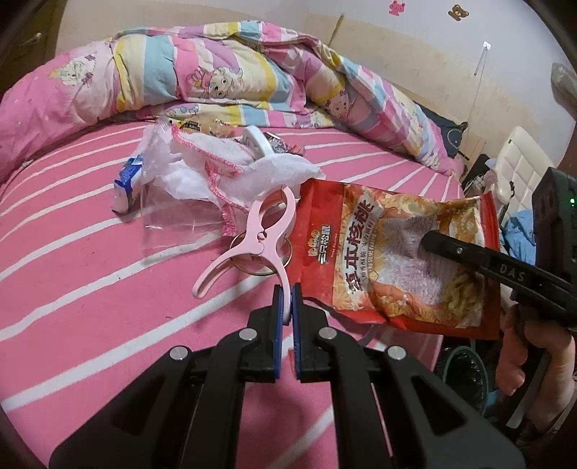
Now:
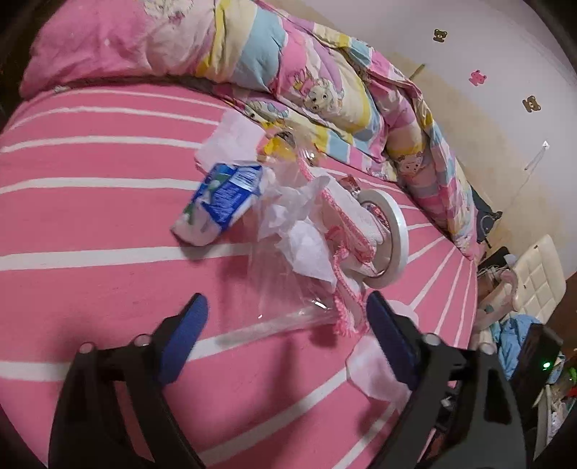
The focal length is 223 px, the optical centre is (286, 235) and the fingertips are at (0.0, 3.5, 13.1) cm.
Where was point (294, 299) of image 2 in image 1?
[203, 226]
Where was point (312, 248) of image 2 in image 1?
[190, 182]
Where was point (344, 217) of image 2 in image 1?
[204, 153]
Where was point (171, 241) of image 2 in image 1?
[112, 215]
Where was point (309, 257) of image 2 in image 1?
[187, 187]
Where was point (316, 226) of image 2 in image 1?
[193, 168]
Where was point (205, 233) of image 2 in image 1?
[122, 198]
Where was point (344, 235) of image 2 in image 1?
[212, 165]
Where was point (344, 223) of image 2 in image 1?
[207, 157]
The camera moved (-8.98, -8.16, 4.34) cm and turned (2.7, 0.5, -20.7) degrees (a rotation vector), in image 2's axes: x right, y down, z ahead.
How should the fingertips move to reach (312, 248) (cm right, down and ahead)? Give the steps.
In image 1: (190, 182)
Lens distortion: too large to triangulate
Estimated depth ≈ 15.0 cm
Right of the camera = (x - centre x) · depth / focal length = (312 - 286) · 15.0 / 223 = 1.7 cm
Down from the camera = (y - centre y) · depth / focal length = (248 - 235) · 15.0 / 223 = 0.9 cm
From the fingertips = (right, down, depth) - fingertips = (1.7, 0.9, 15.0) - (0.0, 3.5, 13.1) = (1.7, -2.6, 1.9) cm
Between the fingers? no
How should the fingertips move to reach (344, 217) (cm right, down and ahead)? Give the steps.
In image 1: (204, 153)
Lens distortion: large, but it has little effect on this depth
Corrected for the turn = (204, 153) rotated by (-2.7, -0.5, 20.7) degrees = (235, 141)
Disparity in x = 235 - 344 = -109 px
Pixels from centre = 235 - 286 = -51 px
Depth = (focal length · move right - pixels from centre · move ahead) / disparity = (223 · (-8.98) - (-51) · 4.34) / (-109) = (-2002.54 - (-221.34)) / (-109) = -1781.2 / (-109) = 16.3 cm
Right of the camera ≈ 4.4 cm
Down from the camera ≈ -1.3 cm
From the fingertips = (right, down, depth) - fingertips = (4.4, -1.3, 16.3) - (0.0, 3.5, 13.1) = (4.4, -4.8, 3.2) cm
Between the fingers? no
